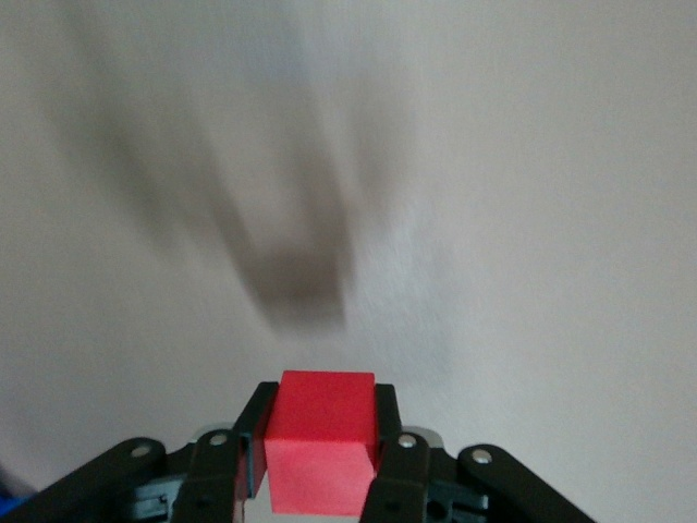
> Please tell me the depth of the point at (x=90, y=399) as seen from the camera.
The point at (x=90, y=399) lies at roughly 20.1 cm from the camera.
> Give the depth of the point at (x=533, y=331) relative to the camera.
Relative to the camera, the point at (x=533, y=331) sits at a depth of 18.7 cm.
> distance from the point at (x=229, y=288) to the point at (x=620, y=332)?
The point at (x=229, y=288) and the point at (x=620, y=332) are 17.3 cm apart.
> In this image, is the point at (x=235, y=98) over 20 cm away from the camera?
nope
